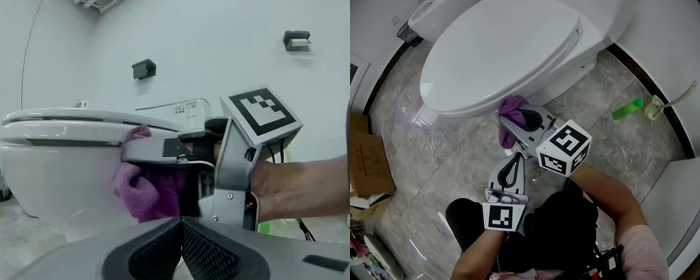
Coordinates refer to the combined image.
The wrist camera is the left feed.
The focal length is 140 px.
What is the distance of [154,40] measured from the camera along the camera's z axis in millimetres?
1125

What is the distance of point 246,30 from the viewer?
786 mm

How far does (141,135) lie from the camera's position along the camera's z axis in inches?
7.38

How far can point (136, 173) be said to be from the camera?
5.28 inches

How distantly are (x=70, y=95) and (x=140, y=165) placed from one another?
73.64 inches

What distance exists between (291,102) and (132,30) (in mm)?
1618

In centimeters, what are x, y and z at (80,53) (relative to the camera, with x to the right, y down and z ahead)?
(-127.0, -117.9, 151.1)

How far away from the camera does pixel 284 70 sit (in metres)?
0.676

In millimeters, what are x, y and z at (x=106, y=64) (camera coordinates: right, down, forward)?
(-782, -865, 1397)

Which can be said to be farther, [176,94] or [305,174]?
[176,94]

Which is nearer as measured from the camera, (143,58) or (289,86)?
(289,86)

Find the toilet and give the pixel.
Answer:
(59, 163)

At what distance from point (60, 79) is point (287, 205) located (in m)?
2.041

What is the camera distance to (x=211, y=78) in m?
0.874

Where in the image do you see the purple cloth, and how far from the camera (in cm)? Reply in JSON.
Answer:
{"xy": [148, 186], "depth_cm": 12.5}

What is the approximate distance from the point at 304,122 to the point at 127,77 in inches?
55.63

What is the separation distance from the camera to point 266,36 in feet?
2.379

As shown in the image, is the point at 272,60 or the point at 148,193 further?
the point at 272,60

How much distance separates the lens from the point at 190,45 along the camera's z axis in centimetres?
96.3
